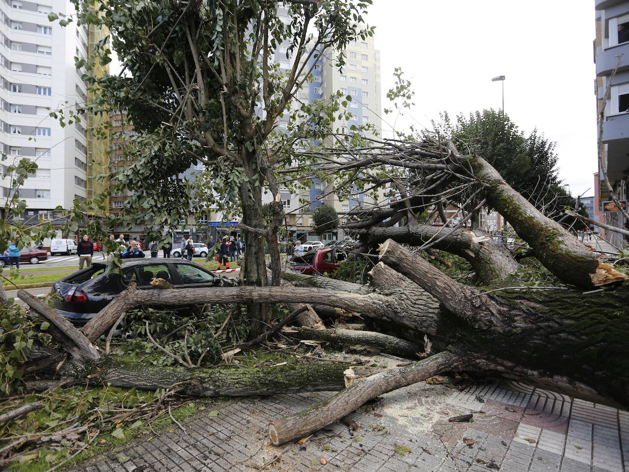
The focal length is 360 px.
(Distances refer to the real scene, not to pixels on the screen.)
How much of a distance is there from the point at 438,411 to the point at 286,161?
4371mm

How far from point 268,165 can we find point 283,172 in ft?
4.27

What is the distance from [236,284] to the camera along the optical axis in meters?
6.63

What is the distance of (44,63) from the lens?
40517 mm

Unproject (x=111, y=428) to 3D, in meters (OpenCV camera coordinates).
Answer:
(-1.84, 1.75, 3.31)

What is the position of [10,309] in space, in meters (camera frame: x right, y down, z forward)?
(-3.02, 0.73, 3.64)

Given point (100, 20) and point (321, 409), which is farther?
point (100, 20)

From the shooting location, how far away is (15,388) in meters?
3.45

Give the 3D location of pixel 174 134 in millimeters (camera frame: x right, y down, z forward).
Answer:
(-2035, -1472, 5303)

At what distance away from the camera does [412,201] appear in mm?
7398

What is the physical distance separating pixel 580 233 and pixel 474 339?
3.35m

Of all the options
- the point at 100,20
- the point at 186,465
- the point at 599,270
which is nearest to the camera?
the point at 186,465

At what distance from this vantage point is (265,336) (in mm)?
5292

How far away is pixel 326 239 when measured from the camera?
44.1m

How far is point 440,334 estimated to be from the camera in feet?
14.1

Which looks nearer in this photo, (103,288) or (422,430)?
(422,430)

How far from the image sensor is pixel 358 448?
3007 mm

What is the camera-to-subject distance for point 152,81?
18.5 feet

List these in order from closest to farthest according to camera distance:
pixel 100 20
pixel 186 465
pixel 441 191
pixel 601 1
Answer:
pixel 186 465 → pixel 100 20 → pixel 441 191 → pixel 601 1

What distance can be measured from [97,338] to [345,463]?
3.36 m

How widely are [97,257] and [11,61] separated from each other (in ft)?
95.7

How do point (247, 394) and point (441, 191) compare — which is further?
point (441, 191)

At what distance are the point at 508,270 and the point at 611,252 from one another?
135 centimetres
